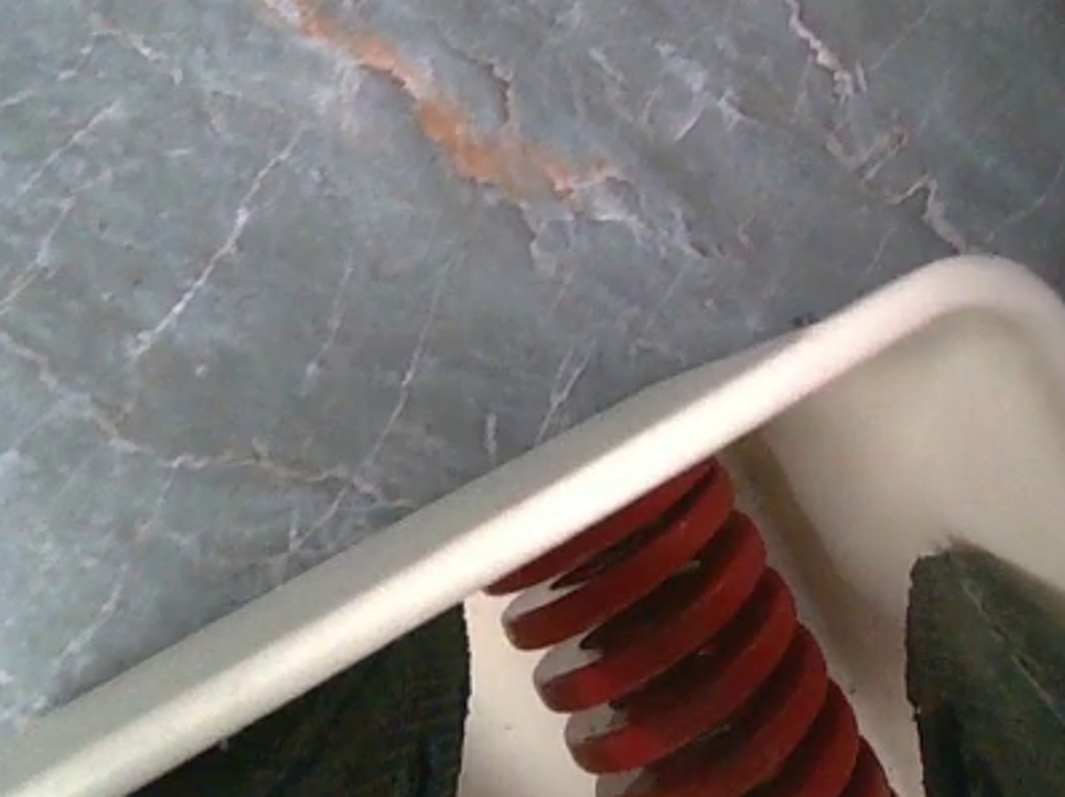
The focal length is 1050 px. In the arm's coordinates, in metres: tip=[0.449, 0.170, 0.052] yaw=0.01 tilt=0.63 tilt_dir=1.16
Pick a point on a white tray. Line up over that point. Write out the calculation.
White tray: pixel (942, 411)
Where the gripper would land: (662, 618)
Error right in the picture: about 0.022 m
Error up in the picture: about 0.019 m
Picture right, in the arm's axes = (cos(yaw), sin(yaw)) = (cos(0.01), sin(0.01)) = (1.000, 0.010)
Picture up, in the arm's axes = (-sin(yaw), cos(yaw)) = (-0.010, 1.000)
Move = error right * picture right + error up * picture up = 0.022 * (1.000, 0.010) + 0.019 * (-0.010, 1.000) = (0.022, 0.019) m
Target = tip + move = (0.449, 0.170) + (0.022, 0.019) = (0.471, 0.189) m
Length of the move = sqrt(0.022^2 + 0.019^2) = 0.029 m
Already lined up (within 0.02 m)? 0.029 >= 0.02, so no
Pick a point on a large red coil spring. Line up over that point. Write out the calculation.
Large red coil spring: pixel (747, 787)
Where the gripper would land: (662, 618)
Error right in the picture: about 0.007 m
Error up in the picture: about -0.014 m
Picture right, in the arm's axes = (cos(yaw), sin(yaw)) = (cos(0.01), sin(0.01)) = (1.000, 0.010)
Picture up, in the arm's axes = (-sin(yaw), cos(yaw)) = (-0.010, 1.000)
Move = error right * picture right + error up * picture up = 0.007 * (1.000, 0.010) + (-0.014) * (-0.010, 1.000) = (0.007, -0.014) m
Target = tip + move = (0.449, 0.170) + (0.007, -0.014) = (0.456, 0.156) m
Length of the move = sqrt(0.007^2 + (-0.014)^2) = 0.016 m
Already lined up (within 0.02 m)? 0.016 < 0.02, so yes
